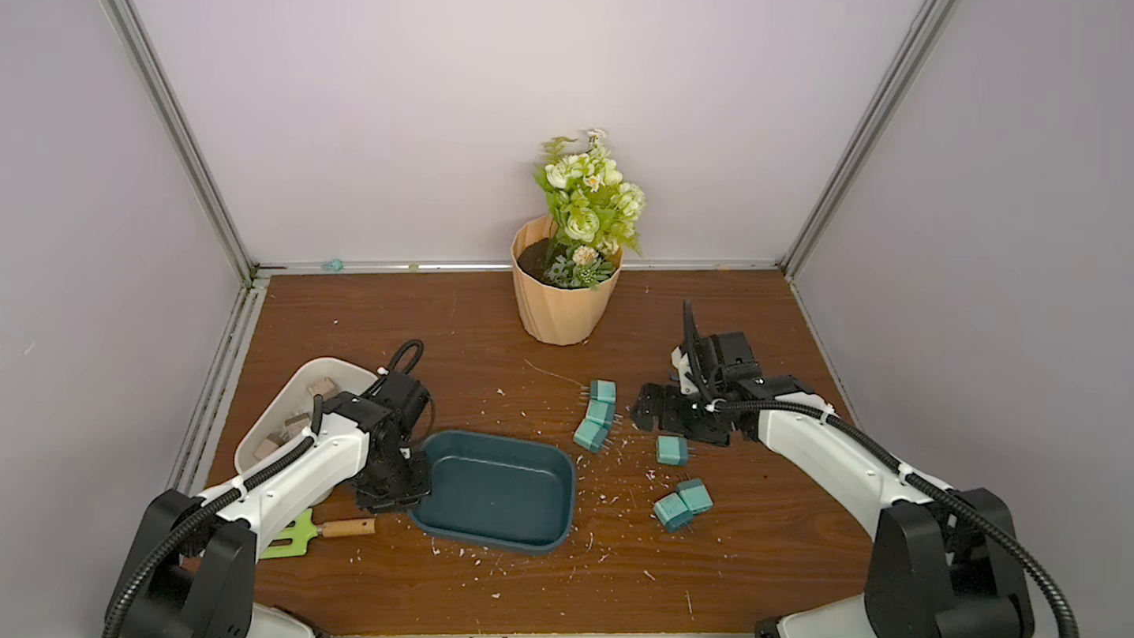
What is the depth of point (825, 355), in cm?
114.6
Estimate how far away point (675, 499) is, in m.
0.885
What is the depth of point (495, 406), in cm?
102.7
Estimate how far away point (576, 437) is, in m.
0.955
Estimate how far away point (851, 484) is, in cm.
50.9
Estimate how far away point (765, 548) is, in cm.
85.7
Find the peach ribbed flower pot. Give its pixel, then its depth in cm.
(551, 312), 99.9 cm
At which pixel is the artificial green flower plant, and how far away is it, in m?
(595, 214), 0.924 m
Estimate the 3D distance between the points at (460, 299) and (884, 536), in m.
0.854
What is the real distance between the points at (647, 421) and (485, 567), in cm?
32.1
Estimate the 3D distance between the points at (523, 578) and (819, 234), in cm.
88.6
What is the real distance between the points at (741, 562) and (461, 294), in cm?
68.9
